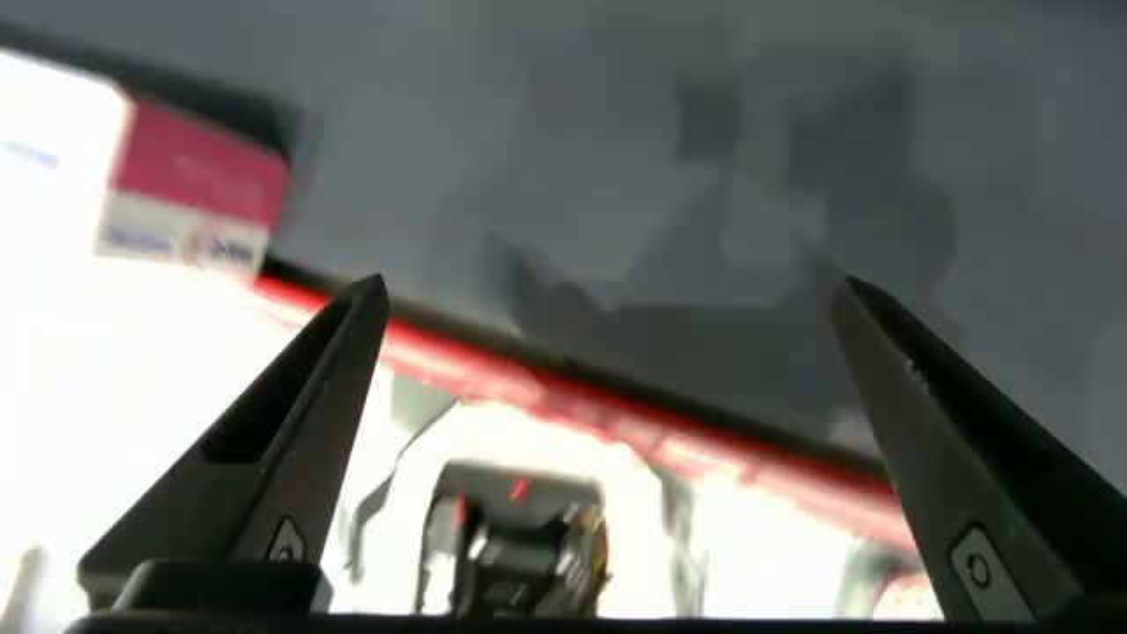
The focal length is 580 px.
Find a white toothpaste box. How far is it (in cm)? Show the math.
Location: (182, 185)
Edges: (92, 247), (154, 101)
Size in the image = √((154 − 92)² + (247 − 101)²) = 159 px
Actual size ≈ 3.9 cm
Depth = focal length × actual size ÷ size in the image = 580 × 3.9 ÷ 159 = 14.2 cm
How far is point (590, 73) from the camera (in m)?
0.176
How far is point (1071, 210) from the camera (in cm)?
15.5
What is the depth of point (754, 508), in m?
0.176
